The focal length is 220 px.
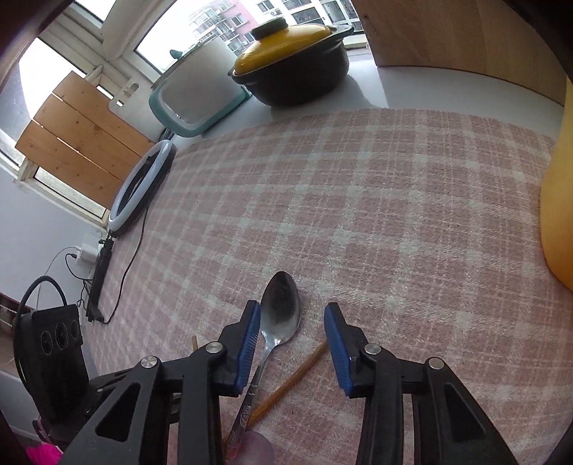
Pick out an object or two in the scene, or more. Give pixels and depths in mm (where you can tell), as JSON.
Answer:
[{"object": "yellow lid", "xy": [285, 45]}, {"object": "spoon bowl", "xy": [280, 309], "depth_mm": 145}, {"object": "holder", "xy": [559, 214]}, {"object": "ring light", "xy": [140, 186]}]

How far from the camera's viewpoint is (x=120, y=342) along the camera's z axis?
25.7 cm

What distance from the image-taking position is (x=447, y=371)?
0.186 ft

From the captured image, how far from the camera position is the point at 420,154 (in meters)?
0.142

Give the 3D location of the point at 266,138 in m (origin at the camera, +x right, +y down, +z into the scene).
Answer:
(-0.026, -0.134, 0.244)

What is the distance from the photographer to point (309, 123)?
21.9 cm

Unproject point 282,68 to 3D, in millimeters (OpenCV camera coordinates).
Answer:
(-7, -202, 186)

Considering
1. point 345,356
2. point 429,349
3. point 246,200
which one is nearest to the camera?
point 345,356

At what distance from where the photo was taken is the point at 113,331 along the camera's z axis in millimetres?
280

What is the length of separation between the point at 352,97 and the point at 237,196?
18.1cm

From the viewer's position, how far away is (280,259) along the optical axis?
169 mm

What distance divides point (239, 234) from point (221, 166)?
0.123 m

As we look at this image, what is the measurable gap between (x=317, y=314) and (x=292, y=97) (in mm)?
260

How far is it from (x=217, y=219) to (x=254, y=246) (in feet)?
0.226

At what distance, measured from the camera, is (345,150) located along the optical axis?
179 millimetres

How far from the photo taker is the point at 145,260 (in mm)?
283

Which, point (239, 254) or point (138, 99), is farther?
point (138, 99)

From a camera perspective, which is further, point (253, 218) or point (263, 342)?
point (253, 218)
